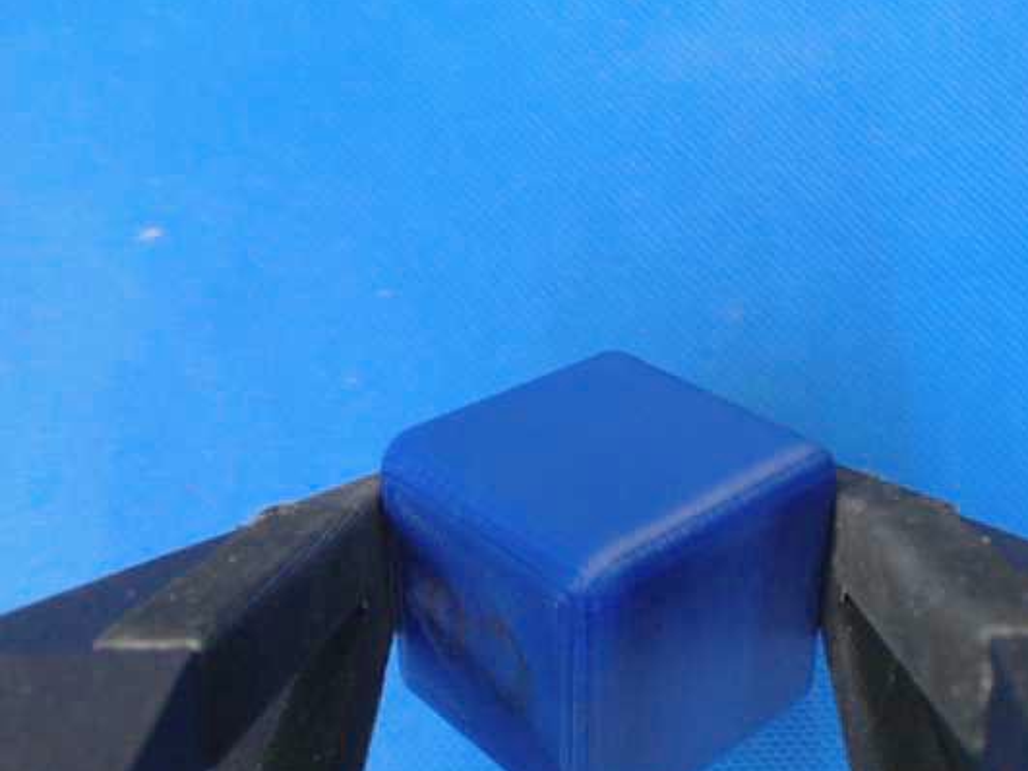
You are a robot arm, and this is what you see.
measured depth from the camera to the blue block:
0.124 meters
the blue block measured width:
0.056 meters
